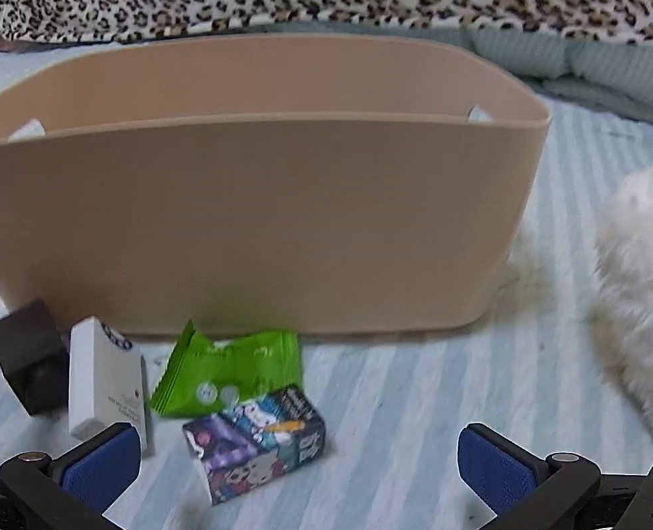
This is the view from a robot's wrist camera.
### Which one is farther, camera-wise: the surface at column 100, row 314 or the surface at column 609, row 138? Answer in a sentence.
Between the surface at column 609, row 138 and the surface at column 100, row 314, the one that lies farther from the camera is the surface at column 609, row 138.

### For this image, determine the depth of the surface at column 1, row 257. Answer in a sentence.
From the lens, the surface at column 1, row 257 is about 20.9cm away.

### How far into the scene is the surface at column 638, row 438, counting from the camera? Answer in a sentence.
Along the camera's viewing axis, the surface at column 638, row 438 is 20.8cm out.

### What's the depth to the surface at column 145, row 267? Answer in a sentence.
Measured from the camera, the surface at column 145, row 267 is 21.4cm away.

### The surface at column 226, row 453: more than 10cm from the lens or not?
Yes.

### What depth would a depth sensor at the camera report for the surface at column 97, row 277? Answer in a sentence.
In camera coordinates, the surface at column 97, row 277 has a depth of 21.6cm.

